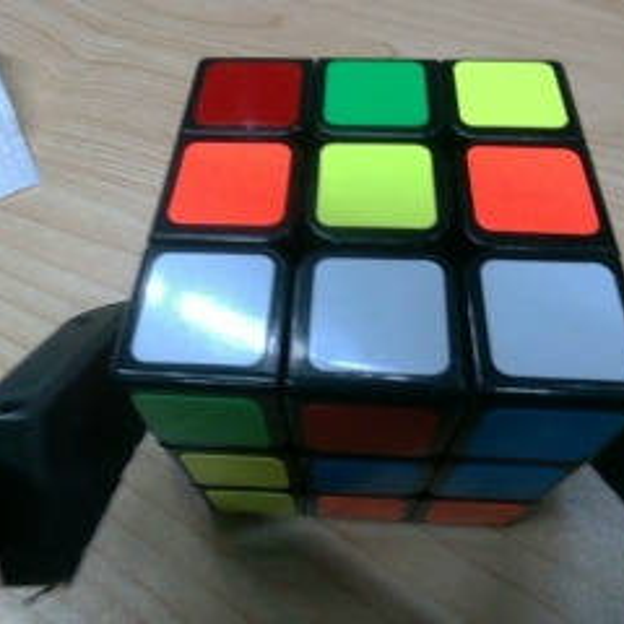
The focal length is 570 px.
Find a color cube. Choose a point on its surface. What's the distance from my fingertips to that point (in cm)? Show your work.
Where the fingertips would meet: at (342, 344), depth ~ 11.2 cm
Color cube: at (380, 367), depth ~ 5.6 cm
Ahead = object depth - fingertip depth = 5.6 - 11.2 = -5.6 cm
Right of the fingertips ~ -0.1 cm
Down from the fingertips ~ -0.1 cm
Total distance = sqrt(ahead**2 + right**2 + down**2) = sqrt((-5.6)**2 + (-0.1)**2 + (-0.1)**2) = 5.6 cm
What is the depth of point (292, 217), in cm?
6.6
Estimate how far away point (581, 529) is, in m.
0.10
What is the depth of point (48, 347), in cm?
7.5
